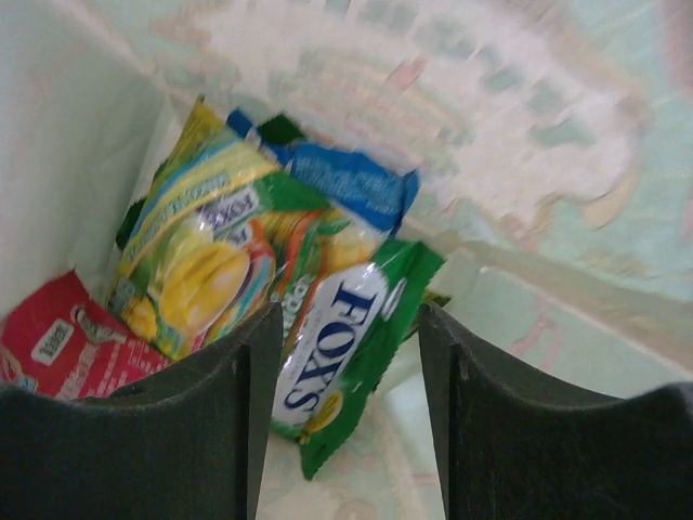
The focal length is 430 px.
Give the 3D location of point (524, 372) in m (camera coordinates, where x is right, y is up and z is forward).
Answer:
(0.035, -0.022, 0.087)

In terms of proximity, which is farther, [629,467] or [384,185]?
[384,185]

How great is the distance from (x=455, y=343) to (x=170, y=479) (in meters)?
0.07

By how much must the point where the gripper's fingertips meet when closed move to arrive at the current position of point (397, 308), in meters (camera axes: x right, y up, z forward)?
(0.021, -0.003, 0.043)

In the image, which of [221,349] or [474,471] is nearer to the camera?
[474,471]

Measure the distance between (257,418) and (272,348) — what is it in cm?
2.5

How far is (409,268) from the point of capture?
193 mm

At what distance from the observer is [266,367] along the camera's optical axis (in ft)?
0.39

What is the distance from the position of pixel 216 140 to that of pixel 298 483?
0.16m

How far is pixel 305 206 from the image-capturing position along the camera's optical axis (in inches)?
7.38

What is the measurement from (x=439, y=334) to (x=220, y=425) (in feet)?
0.20

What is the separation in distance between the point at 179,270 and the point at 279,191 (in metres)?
0.05

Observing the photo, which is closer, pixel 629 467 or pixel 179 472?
pixel 629 467

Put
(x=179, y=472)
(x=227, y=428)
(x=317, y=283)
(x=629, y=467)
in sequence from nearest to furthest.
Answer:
(x=629, y=467)
(x=179, y=472)
(x=227, y=428)
(x=317, y=283)

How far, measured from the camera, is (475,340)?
0.11 metres

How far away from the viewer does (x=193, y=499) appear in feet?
0.23

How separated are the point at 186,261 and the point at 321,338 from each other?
6.7cm

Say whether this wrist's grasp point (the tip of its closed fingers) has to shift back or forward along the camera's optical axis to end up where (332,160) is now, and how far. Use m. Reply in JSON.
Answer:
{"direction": "forward", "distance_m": 0.052}

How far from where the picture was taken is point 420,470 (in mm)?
217

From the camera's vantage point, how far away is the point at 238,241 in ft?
0.59

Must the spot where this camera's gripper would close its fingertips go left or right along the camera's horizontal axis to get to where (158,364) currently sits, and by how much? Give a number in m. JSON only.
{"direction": "left", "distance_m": 0.084}

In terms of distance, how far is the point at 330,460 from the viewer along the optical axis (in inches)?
8.17

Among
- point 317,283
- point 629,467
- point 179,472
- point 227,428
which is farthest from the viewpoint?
point 317,283

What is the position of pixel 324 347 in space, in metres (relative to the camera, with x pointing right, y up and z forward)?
(-0.013, -0.037, 0.192)

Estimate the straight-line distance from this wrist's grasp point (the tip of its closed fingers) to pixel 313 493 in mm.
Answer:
106

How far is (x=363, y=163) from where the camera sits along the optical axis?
7.93 inches

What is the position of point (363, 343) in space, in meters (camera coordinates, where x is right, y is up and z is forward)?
(0.004, -0.036, 0.196)
